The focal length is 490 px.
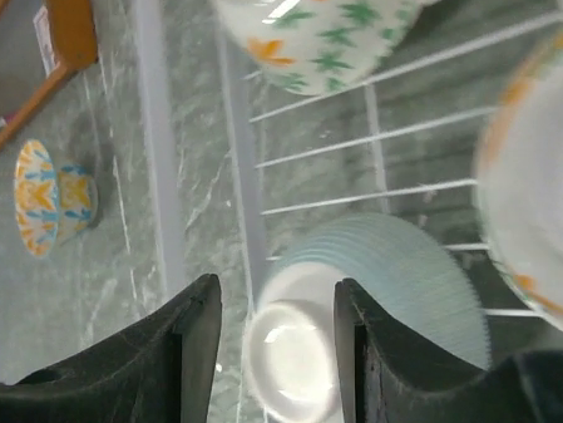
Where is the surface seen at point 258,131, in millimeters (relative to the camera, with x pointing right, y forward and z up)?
(-16, 349, 56)

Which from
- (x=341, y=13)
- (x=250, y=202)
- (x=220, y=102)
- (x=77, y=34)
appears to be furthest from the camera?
(x=77, y=34)

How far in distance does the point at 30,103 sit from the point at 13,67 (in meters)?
0.144

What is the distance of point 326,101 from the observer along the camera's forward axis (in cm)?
30.5

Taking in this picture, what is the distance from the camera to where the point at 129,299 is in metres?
0.486

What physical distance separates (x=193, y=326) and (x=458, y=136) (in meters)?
0.189

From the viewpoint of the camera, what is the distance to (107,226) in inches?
20.27

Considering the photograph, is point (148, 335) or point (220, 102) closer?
point (148, 335)

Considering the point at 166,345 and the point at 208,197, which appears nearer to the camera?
the point at 166,345

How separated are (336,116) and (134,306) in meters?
0.294

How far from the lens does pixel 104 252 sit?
0.520m

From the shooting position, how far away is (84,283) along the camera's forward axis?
55.8 centimetres

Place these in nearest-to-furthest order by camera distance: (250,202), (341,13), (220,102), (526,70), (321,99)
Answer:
(526,70) < (341,13) < (250,202) < (321,99) < (220,102)

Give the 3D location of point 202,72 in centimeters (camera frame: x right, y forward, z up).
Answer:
(-6.2, 39.1, 10.9)

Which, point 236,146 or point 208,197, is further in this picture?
point 208,197

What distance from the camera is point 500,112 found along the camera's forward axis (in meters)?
0.149

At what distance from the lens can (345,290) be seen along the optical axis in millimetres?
127

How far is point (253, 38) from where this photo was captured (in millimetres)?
222

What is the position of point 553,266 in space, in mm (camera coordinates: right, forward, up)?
(74, 131, -15)

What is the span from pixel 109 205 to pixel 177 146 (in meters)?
0.134

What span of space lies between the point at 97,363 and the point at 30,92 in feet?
2.141

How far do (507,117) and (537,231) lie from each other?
0.119ft

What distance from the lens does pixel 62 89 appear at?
57.9 cm
